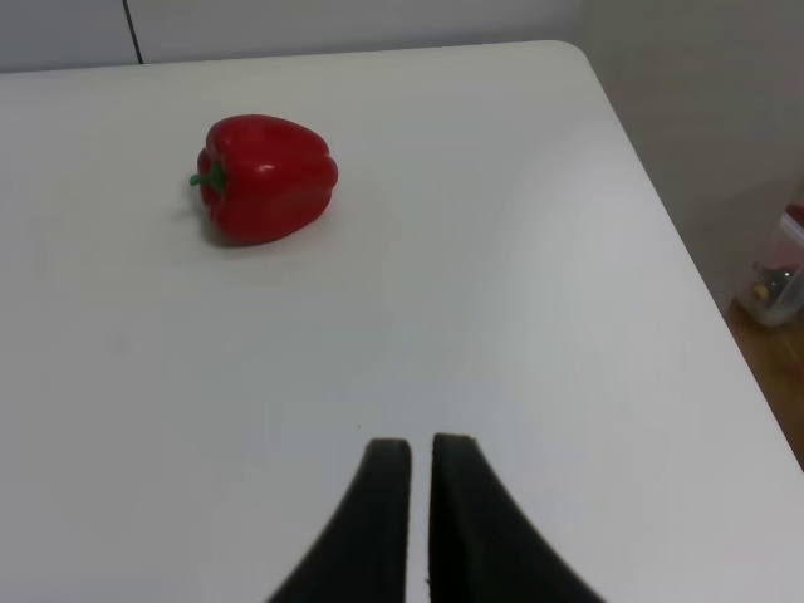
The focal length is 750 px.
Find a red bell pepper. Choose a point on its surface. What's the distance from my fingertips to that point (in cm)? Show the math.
Where the fingertips would meet: at (428, 500), depth ≈ 12.0 cm
Red bell pepper: at (266, 176), depth ≈ 48.3 cm
Ahead = object depth − fingertip depth = 48.3 − 12.0 = 36.3 cm
Right of the fingertips ≈ -8.9 cm
Down from the fingertips ≈ -11.4 cm
Straight-line distance = √(ahead² + right² + down²) = √(36.3² + (-8.9)² + (-11.4)²) = 39.1 cm
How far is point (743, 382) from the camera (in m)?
0.459
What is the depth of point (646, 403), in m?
0.449
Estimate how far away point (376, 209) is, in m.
0.553
